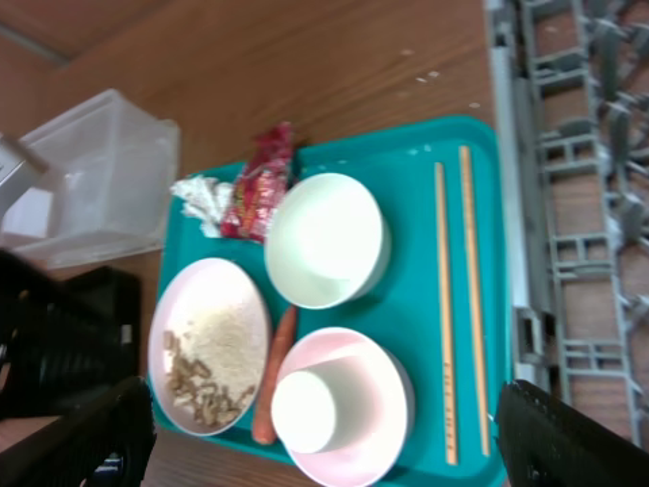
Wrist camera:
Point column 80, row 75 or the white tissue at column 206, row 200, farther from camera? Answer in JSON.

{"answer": "point column 80, row 75"}

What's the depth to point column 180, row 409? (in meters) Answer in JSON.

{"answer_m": 0.48}

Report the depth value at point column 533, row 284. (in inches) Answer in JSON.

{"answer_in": 10}

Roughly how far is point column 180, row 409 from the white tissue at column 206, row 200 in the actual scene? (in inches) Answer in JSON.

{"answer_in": 9}

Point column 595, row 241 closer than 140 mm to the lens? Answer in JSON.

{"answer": false}

